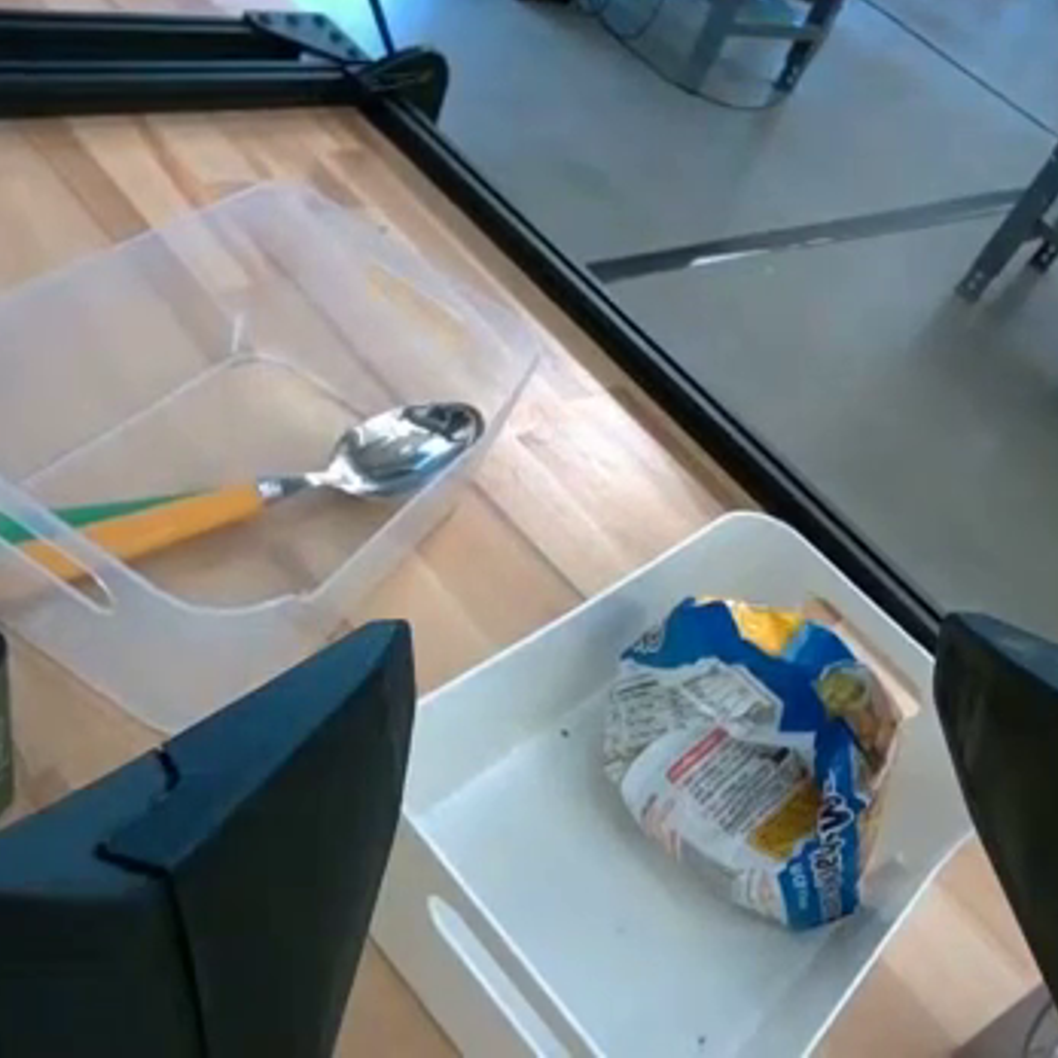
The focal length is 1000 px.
- Any idea how wide the food packet located at (754,718) is (millimetres)?
- 88 millimetres.
- how far apart the food packet located at (754,718) and the white bin located at (172,370)
Measure in millimetres.
- 284 millimetres.
- How far back from the lens is the white bin located at (172,370) (millimetres)?
- 419 millimetres.
- What's the camera depth reading for the white tray located at (565,949) (millimetres)?
- 321 millimetres.
